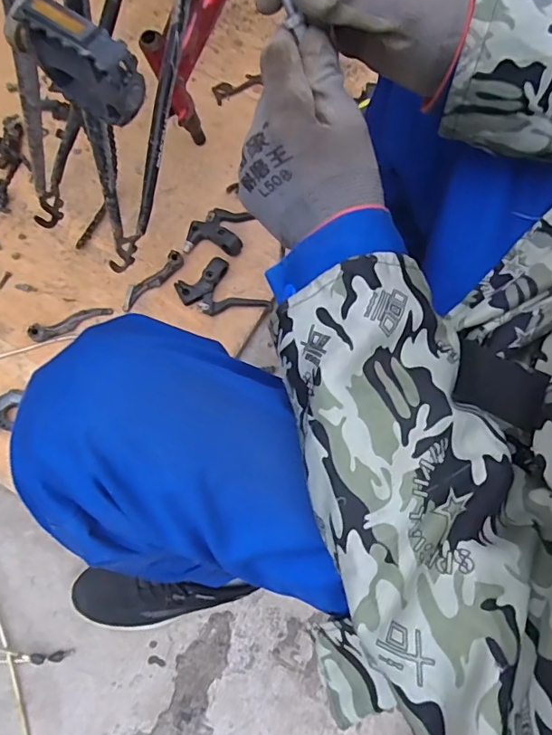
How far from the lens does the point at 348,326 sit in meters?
0.267

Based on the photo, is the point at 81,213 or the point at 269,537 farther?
the point at 81,213

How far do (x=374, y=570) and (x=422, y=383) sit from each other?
0.095 m

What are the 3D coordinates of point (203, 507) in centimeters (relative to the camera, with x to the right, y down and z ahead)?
(-3.9, 7.6, 27.6)

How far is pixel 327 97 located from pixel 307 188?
5.7cm

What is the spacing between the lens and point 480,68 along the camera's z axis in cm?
31.3

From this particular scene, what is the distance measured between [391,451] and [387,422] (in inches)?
0.58

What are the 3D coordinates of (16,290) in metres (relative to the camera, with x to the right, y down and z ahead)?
(-0.404, -0.121, 0.792)

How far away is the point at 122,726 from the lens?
641 millimetres

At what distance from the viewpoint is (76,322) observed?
2.536 ft

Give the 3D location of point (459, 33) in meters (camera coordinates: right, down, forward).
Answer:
(0.112, -0.203, 0.305)

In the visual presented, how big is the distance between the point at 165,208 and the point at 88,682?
2.257 feet

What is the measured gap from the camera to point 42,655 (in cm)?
65.5

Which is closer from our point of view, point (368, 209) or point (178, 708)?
point (368, 209)

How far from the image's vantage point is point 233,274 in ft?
2.621

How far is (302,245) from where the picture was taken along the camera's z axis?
0.320 m

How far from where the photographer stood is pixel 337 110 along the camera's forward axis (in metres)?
0.303

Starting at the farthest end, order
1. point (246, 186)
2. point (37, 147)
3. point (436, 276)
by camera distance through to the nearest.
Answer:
point (37, 147) > point (436, 276) > point (246, 186)

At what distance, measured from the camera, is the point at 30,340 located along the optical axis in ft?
2.534

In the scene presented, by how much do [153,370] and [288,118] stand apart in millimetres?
165

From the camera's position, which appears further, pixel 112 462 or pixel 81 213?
pixel 81 213

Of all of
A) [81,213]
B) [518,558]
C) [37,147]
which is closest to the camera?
[518,558]

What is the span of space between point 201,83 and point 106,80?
616 mm
